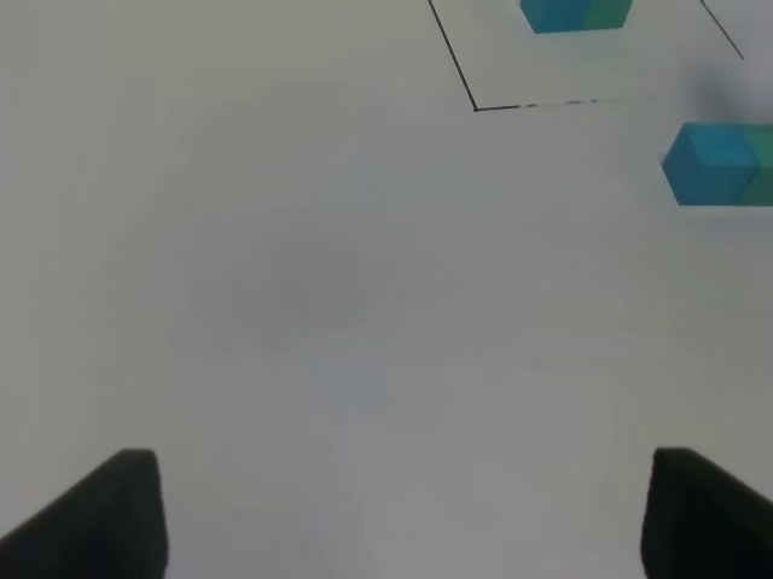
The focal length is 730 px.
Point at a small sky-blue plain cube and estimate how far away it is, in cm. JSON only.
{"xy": [709, 165], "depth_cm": 47.8}
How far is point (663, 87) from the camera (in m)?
0.58
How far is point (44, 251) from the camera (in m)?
0.43
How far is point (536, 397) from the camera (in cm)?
39.9
